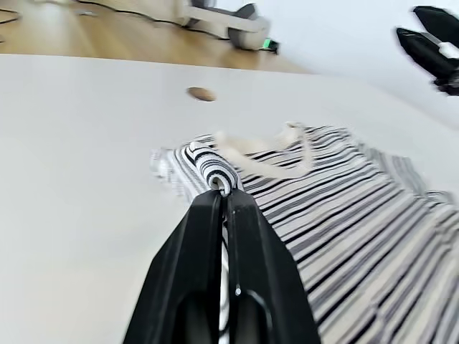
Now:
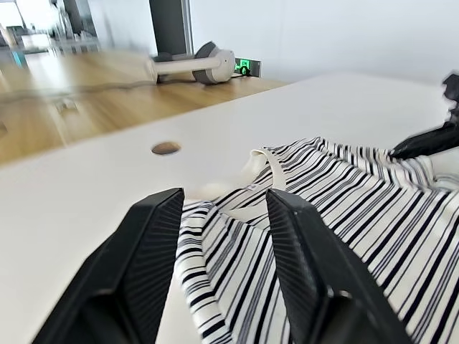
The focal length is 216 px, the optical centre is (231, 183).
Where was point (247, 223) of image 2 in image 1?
[282, 180]
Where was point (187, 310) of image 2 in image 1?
hidden
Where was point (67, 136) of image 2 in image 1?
[94, 49]
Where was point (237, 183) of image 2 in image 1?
[272, 146]
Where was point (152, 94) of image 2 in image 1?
[180, 36]
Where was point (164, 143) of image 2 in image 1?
[198, 89]
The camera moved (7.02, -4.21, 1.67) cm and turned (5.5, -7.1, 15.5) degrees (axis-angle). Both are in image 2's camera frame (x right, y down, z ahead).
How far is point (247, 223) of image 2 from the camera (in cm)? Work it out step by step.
Match in image 1: (282, 180)
Lens distortion: small
Corrected for the turn = (282, 180) rotated by (-5.5, 7.1, -15.5) degrees = (311, 183)
Parallax in x = 311 - 247 = 64 px
Pixels from centre = 311 - 231 = 80 px
Depth = (focal length * move right - pixels from centre * move ahead) / parallax = (216 * 7.02 - 80 * 1.67) / 64 = (1516.32 - 133.6) / 64 = 1382.72 / 64 = 21.6 cm
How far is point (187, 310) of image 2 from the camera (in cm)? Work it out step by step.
Match in image 1: hidden, so can't triangulate
Depth by eye ≈ 16.0 cm
